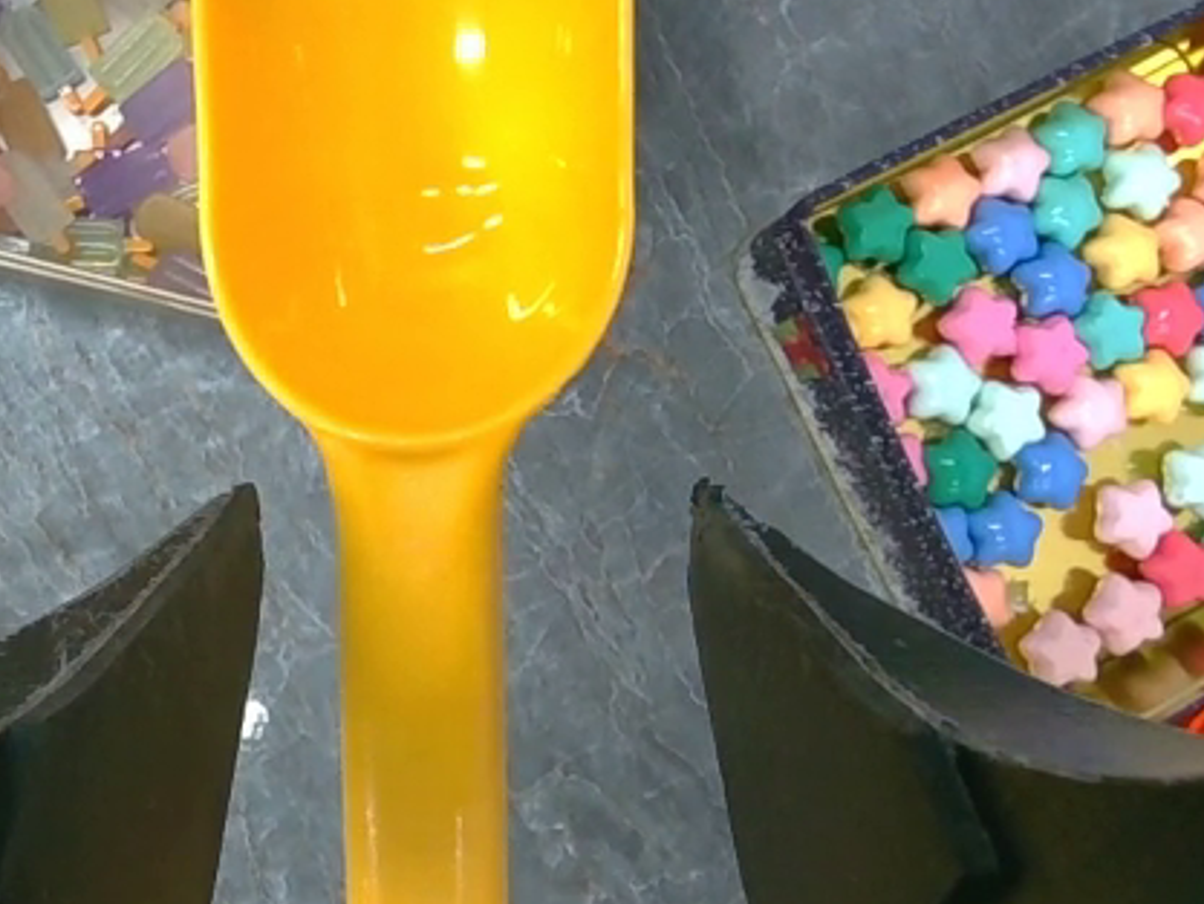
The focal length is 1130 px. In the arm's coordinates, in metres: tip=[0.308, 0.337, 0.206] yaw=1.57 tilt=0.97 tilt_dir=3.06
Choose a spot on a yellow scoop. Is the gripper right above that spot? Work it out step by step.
Yellow scoop: pixel (411, 36)
Going straight down, the gripper lands at: (475, 529)
Error right in the image ≈ -0.008 m
Error up in the image ≈ 0.073 m
Image right, in the arm's axes = (cos(yaw), sin(yaw)) = (cos(1.57), sin(1.57)) = (0.001, 1.000)
Image up, in the arm's axes = (-sin(yaw), cos(yaw)) = (-1.000, 0.001)
Move = error right × image right + error up × image up = -0.008 × (0.001, 1.000) + 0.073 × (-1.000, 0.001) = (-0.073, -0.008) m
Target = tip + move = (0.308, 0.337) + (-0.073, -0.008) = (0.235, 0.329) m
Length of the move = √((-0.073)² + (-0.008)²) = 0.073 m
Lined up (within 0.02 m)? 0.073 ≥ 0.02, so no
